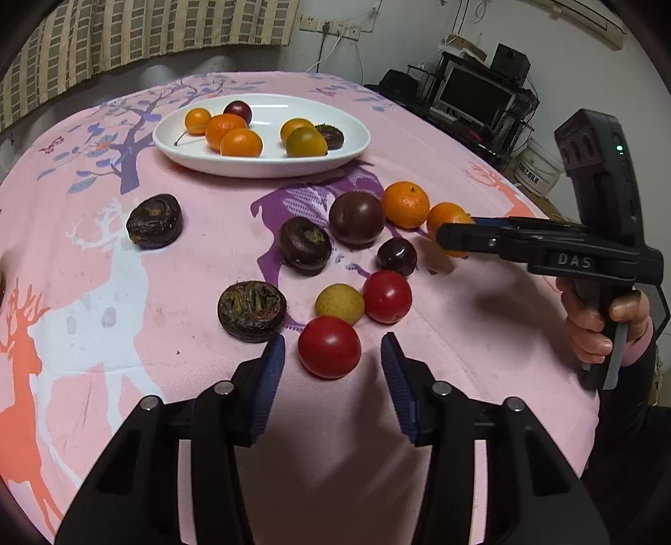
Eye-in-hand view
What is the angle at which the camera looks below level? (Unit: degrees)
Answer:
50
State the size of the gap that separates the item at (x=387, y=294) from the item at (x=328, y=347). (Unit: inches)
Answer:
1.0
